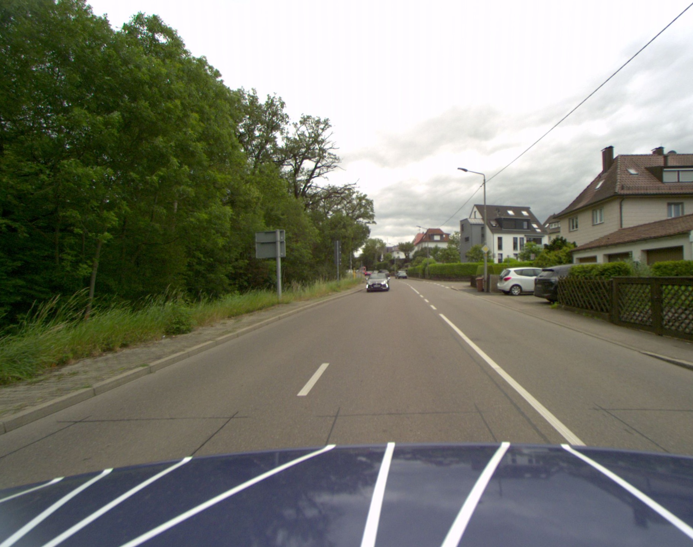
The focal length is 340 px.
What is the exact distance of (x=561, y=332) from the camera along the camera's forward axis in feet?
27.0

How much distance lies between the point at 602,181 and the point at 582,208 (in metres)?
2.60

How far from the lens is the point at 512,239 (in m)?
55.7

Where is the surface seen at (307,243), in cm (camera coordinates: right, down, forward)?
(-363, -300, 3512)

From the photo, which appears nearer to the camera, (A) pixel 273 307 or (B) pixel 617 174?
(A) pixel 273 307

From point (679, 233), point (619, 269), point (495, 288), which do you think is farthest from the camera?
point (495, 288)

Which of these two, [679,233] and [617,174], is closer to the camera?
[679,233]

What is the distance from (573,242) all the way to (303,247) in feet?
71.8

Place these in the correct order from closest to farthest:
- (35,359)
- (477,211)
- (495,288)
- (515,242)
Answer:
(35,359) → (495,288) → (515,242) → (477,211)

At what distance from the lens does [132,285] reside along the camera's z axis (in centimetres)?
1381

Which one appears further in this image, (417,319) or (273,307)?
(273,307)

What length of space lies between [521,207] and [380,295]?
170 ft

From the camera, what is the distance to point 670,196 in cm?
2102

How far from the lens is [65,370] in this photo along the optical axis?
6363mm

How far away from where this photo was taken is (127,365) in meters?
6.81

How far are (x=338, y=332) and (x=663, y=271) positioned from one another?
465 inches

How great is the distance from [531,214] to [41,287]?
6681 centimetres

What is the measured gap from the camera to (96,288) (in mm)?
12943

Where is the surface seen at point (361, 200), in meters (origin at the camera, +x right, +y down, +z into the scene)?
(3.87, -15.87, 74.24)

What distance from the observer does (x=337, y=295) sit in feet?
75.8

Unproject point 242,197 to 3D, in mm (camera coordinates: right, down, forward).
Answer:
(-5941, -4475, 21159)

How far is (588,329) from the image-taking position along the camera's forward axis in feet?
26.7

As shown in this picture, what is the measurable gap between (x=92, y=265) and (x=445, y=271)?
40324 mm
